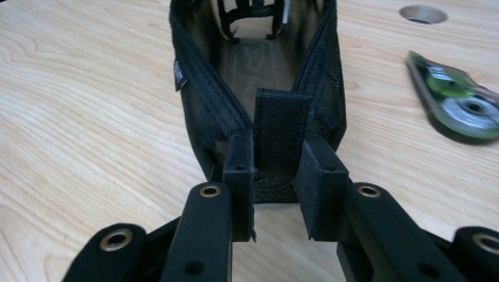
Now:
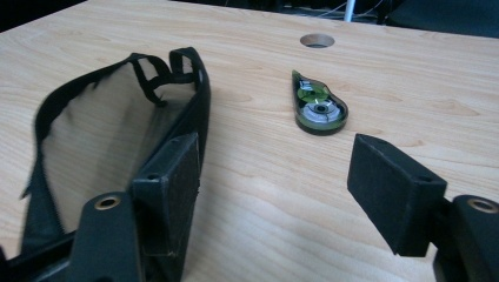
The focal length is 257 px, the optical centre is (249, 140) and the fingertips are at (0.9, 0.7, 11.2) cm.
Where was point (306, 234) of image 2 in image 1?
out of view
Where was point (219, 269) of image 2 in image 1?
out of view
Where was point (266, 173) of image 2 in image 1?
[410, 195]
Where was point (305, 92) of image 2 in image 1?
[440, 82]
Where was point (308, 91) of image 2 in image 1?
[444, 81]
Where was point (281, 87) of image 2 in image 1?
[394, 73]
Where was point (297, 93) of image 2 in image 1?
[427, 83]
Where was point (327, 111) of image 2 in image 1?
[487, 111]
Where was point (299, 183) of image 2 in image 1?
[465, 217]
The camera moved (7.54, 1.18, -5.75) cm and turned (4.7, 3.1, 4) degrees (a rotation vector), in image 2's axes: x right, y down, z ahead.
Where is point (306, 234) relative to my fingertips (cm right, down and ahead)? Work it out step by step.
In image 1: out of view, so can't triangulate
Depth by eye ~ 17.2 cm
Right of the camera = (x - centre x) * depth / focal length = (306 - 249) * 17.2 / 257 = 3.8 cm
Down from the camera = (y - centre y) * depth / focal length = (234 - 140) * 17.2 / 257 = 6.3 cm
Offset = (right, down, depth) - fingertips = (3.8, 6.3, 17.2) - (0.9, 0.7, 11.2) = (2.9, 5.6, 6.0) cm
Between the fingers? no
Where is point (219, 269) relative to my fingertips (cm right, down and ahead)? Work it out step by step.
In image 1: out of view, so can't triangulate
Depth by eye ~ 16.0 cm
Right of the camera = (x - centre x) * depth / focal length = (219 - 249) * 16.0 / 257 = -1.9 cm
Down from the camera = (y - centre y) * depth / focal length = (269 - 140) * 16.0 / 257 = 8.0 cm
Offset = (right, down, depth) - fingertips = (-1.9, 8.0, 16.0) - (0.9, 0.7, 11.2) = (-2.8, 7.3, 4.8) cm
Between the fingers? no
